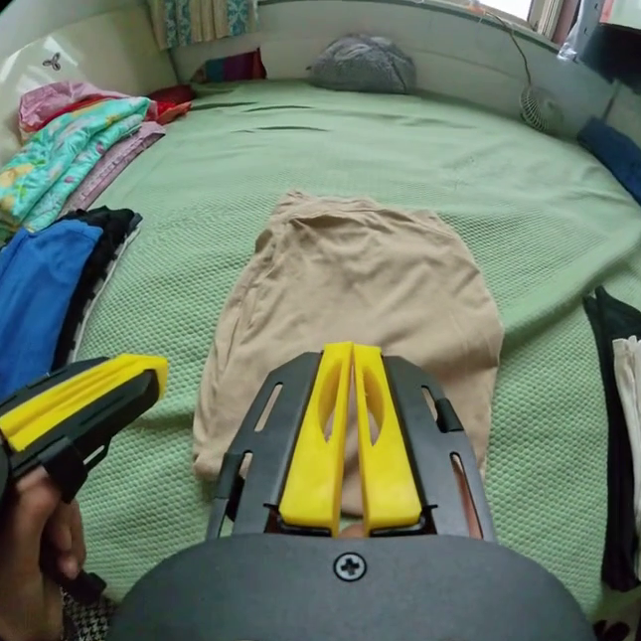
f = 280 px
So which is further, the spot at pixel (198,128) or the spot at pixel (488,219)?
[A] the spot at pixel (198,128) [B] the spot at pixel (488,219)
[A]
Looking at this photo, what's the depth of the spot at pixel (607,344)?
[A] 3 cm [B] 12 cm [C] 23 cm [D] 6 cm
[C]
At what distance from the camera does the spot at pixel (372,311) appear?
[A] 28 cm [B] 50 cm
[A]
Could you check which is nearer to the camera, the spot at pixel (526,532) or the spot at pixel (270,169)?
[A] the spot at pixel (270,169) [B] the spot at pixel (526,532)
[B]
